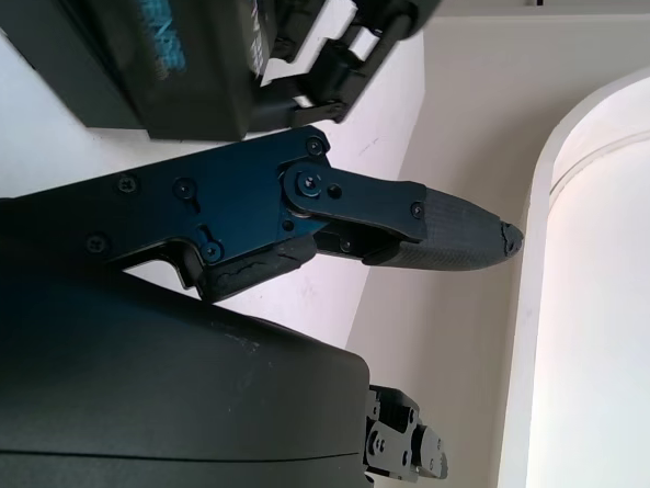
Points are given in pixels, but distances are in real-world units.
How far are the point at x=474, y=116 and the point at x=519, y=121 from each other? approx. 10.3 cm
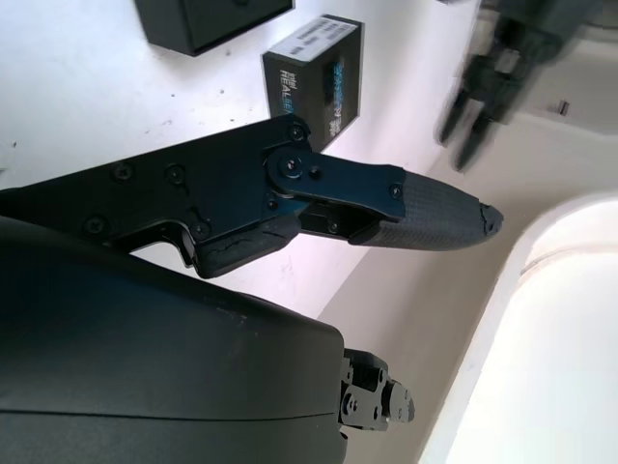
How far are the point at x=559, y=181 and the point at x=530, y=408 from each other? approx. 67.7 cm
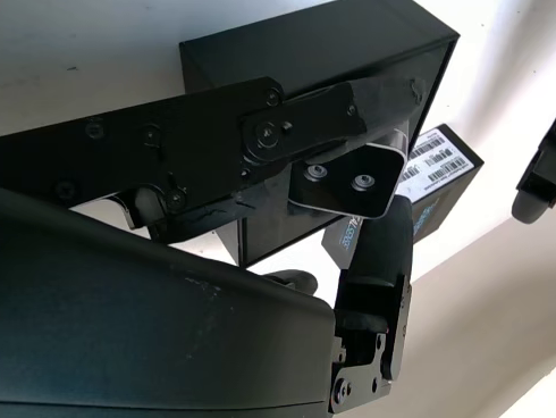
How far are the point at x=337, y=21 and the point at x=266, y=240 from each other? approx. 8.4 cm
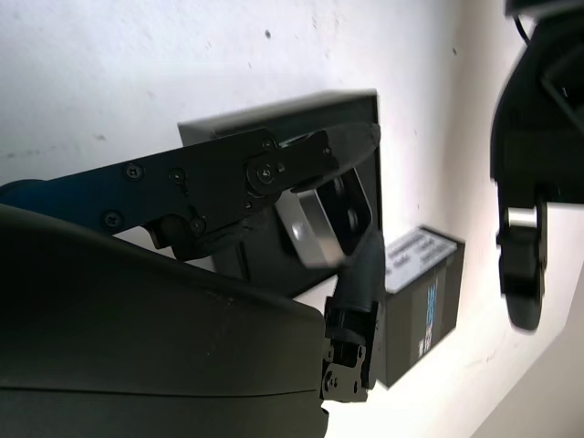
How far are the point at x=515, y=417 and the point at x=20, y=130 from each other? approx. 67.9 cm
